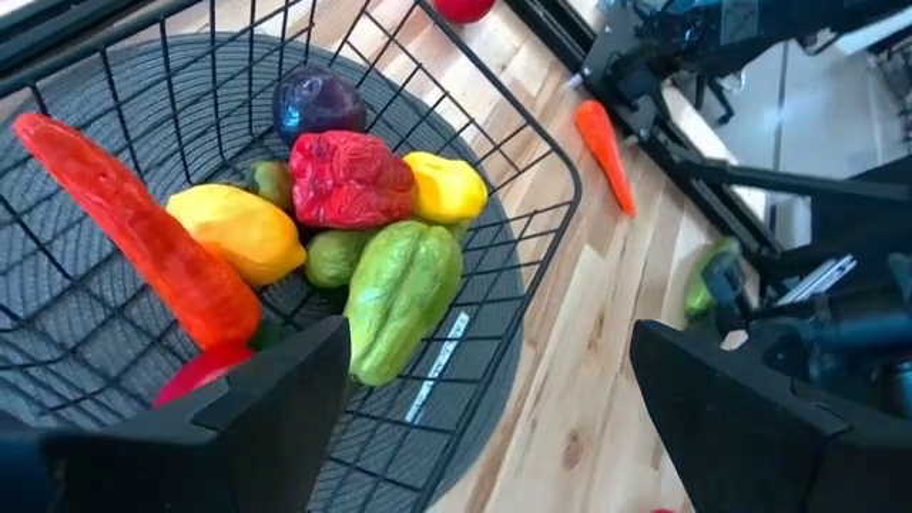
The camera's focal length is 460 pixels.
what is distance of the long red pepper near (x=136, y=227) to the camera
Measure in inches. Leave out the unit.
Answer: 8
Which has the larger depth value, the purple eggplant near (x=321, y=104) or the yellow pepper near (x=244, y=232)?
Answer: purple eggplant
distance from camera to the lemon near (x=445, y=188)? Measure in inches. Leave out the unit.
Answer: 12
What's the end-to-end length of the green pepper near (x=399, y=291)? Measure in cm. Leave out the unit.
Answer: 10
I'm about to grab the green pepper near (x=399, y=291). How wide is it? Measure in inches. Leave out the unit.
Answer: 2
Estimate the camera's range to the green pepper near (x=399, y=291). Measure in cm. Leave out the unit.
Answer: 26
